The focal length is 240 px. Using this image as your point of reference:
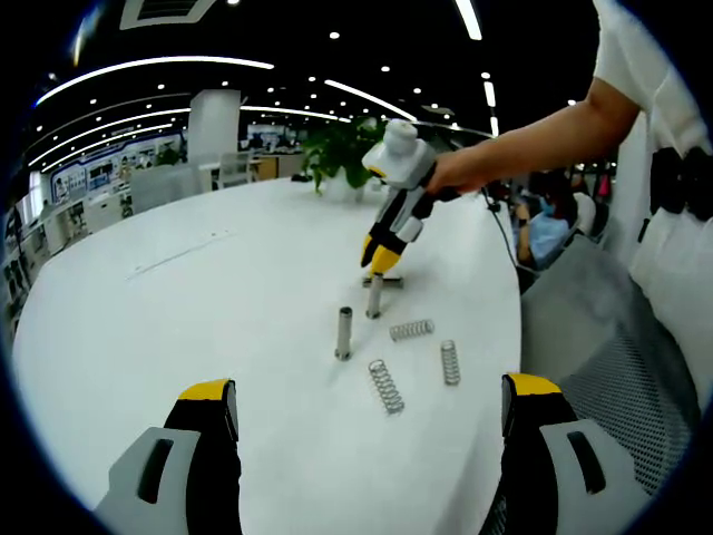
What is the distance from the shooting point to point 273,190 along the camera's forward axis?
0.92 m

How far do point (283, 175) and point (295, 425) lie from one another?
4682 mm

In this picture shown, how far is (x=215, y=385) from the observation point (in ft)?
0.27

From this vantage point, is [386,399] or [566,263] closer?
[386,399]

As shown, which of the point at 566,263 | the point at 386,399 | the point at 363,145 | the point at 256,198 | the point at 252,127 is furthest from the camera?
the point at 252,127

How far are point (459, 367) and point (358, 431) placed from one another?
0.426 ft

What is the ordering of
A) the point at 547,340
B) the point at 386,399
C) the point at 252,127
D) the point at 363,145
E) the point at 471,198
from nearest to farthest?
the point at 386,399 < the point at 547,340 < the point at 363,145 < the point at 471,198 < the point at 252,127

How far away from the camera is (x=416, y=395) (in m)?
0.20

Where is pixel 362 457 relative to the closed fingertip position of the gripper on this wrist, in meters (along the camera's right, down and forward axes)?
(-0.006, 0.083, 0.024)

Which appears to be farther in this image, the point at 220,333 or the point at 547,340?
the point at 547,340

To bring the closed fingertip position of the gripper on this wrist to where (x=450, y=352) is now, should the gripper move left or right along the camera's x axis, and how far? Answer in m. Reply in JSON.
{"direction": "right", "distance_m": 0.089}

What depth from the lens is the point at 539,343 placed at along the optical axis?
0.869 feet

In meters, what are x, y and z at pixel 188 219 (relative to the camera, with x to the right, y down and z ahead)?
(-0.537, -0.159, 0.556)

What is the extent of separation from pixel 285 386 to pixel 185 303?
199 millimetres

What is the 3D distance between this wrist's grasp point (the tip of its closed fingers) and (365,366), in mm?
113

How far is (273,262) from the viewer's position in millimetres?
383

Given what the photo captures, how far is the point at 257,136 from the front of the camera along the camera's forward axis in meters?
4.99

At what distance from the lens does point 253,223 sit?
54.1cm

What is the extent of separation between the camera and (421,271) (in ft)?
1.35

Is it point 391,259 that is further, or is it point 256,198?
point 256,198

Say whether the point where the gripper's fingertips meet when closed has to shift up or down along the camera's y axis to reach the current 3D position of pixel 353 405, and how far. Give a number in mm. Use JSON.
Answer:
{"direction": "down", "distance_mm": 58}

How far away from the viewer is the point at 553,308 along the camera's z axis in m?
0.28

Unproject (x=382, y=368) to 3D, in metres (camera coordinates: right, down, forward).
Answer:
(0.017, 0.097, 0.222)

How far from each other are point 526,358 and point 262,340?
351 millimetres

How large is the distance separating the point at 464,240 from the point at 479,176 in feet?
1.13

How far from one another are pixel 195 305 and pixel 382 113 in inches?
267.03

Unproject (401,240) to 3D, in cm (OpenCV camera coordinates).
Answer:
(4.6, -4.1, 30.2)
